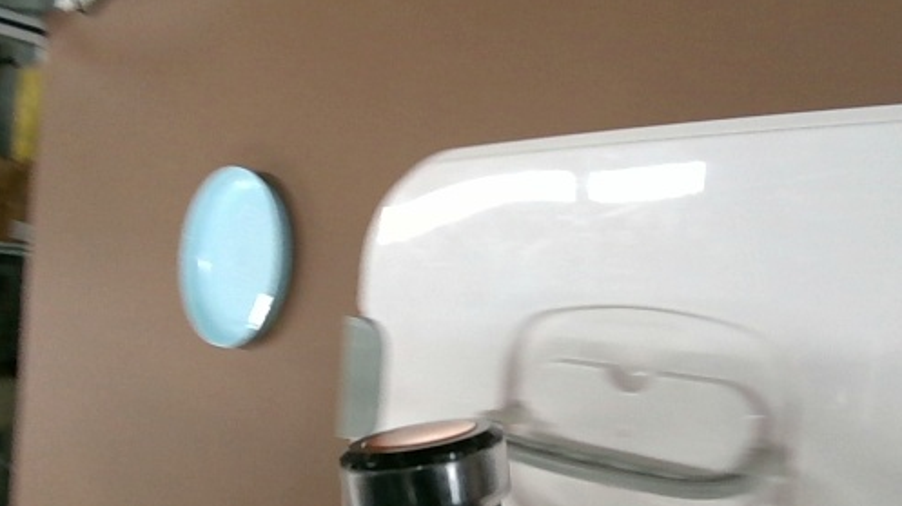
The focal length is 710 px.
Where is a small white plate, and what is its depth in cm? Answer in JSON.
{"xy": [236, 254], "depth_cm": 73.2}
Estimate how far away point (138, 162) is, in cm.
91.3
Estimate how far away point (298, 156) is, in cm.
68.4
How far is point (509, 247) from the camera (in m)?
0.319
